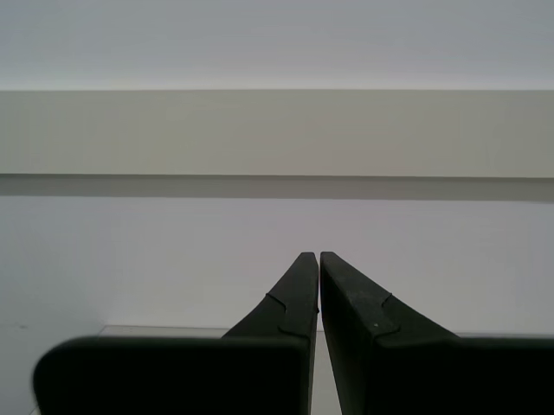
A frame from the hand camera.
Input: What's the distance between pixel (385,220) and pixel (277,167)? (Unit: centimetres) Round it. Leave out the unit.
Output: 20
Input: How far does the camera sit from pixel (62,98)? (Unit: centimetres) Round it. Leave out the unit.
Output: 45
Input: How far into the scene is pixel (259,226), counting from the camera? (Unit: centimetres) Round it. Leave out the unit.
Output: 55
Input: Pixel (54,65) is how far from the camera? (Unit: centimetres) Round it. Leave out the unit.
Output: 47
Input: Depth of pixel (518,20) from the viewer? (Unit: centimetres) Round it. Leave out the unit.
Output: 45
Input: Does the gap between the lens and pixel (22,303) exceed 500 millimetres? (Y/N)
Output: Y
